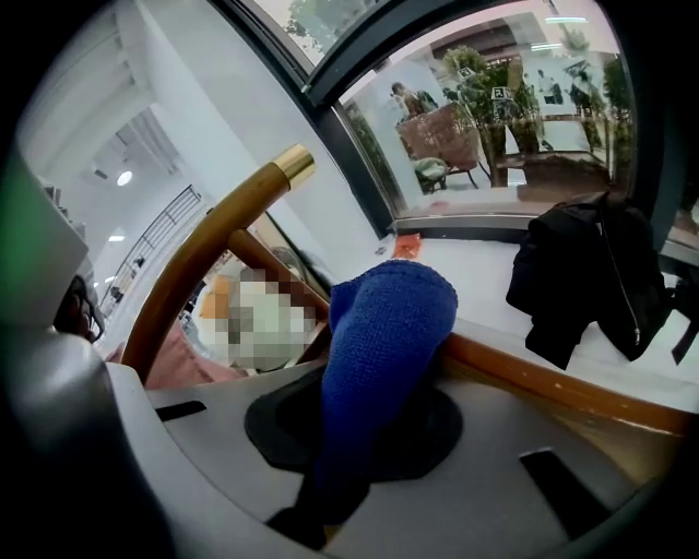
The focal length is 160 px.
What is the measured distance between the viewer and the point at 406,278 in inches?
2.49

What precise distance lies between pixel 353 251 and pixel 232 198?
59.7 centimetres

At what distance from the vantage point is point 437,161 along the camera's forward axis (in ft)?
3.149

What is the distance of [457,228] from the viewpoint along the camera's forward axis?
49.5 centimetres

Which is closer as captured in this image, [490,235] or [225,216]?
[225,216]

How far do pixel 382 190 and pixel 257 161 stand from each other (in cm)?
50.6

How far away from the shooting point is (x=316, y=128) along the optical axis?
1.472 ft

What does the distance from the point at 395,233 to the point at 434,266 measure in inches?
10.19

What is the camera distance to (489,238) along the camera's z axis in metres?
0.422

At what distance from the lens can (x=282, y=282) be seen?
12.5cm

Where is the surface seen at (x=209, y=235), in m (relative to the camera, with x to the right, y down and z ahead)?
(-0.095, -0.028, 0.084)

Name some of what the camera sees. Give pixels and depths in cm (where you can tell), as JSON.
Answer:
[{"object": "brass cap", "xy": [293, 164], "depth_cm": 10.3}, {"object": "wooden edge rail", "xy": [546, 377]}, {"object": "blue cloth", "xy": [388, 328], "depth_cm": 5.7}]

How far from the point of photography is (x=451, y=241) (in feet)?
1.712

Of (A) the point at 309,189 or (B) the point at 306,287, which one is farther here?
(A) the point at 309,189

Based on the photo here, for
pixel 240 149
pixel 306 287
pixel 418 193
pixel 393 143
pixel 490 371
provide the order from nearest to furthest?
pixel 490 371, pixel 306 287, pixel 240 149, pixel 393 143, pixel 418 193

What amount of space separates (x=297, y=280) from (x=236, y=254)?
0.165 feet

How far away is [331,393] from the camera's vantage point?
62 mm

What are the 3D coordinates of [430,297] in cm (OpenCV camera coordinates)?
(2.8, 0.7, 5.9)
